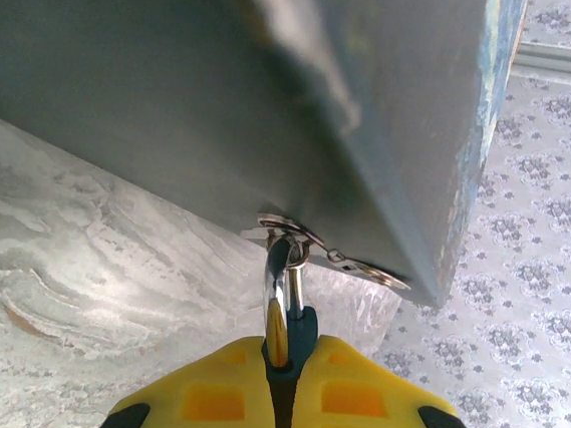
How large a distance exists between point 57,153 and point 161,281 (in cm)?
6.8

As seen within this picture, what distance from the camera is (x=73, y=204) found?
0.367 ft

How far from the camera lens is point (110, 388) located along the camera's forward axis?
15.3 cm

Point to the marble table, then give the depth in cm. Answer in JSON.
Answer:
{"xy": [61, 246], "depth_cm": 11.3}

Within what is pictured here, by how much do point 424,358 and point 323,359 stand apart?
2.209 ft

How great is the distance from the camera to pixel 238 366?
7.6cm

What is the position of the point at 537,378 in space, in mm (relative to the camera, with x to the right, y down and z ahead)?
(387, 253, 605)

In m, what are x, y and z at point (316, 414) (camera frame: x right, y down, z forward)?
(0.005, 0.031, 0.061)

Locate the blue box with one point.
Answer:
(202, 85)

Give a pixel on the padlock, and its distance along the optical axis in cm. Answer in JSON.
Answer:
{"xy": [276, 298], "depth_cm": 8.3}

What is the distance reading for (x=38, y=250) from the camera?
4.25 inches

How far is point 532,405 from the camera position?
23.60 inches

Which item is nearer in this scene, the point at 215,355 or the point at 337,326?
the point at 215,355

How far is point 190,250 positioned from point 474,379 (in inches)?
25.15

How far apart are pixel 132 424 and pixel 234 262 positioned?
0.445 ft

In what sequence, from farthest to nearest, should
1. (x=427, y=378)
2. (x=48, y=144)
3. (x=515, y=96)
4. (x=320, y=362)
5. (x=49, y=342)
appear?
(x=515, y=96), (x=427, y=378), (x=49, y=342), (x=48, y=144), (x=320, y=362)

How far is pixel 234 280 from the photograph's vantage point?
19.9 centimetres

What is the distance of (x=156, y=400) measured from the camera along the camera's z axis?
64 millimetres

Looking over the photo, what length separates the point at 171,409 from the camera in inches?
2.41

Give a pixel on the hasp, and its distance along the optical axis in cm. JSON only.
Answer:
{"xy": [302, 234], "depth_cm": 9.2}

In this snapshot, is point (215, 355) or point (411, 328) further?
point (411, 328)
